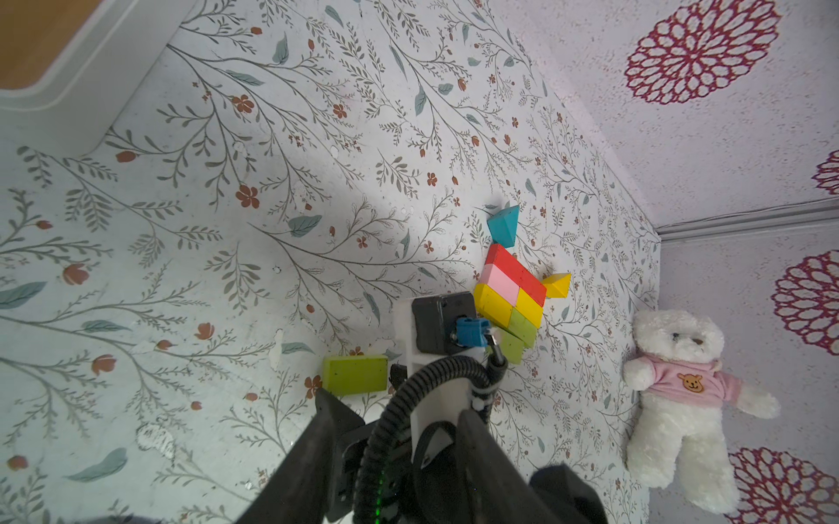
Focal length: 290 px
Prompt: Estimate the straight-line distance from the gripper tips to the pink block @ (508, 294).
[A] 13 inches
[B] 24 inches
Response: [A] 13 inches

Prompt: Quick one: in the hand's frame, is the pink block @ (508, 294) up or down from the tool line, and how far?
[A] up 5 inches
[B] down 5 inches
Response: [B] down 5 inches

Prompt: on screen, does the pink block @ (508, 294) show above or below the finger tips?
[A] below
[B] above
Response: [B] above

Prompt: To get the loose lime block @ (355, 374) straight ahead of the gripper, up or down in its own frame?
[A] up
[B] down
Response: [B] down

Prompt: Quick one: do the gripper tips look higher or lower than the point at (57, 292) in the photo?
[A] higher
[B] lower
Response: [B] lower

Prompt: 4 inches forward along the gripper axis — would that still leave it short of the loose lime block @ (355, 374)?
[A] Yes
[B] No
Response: [A] Yes

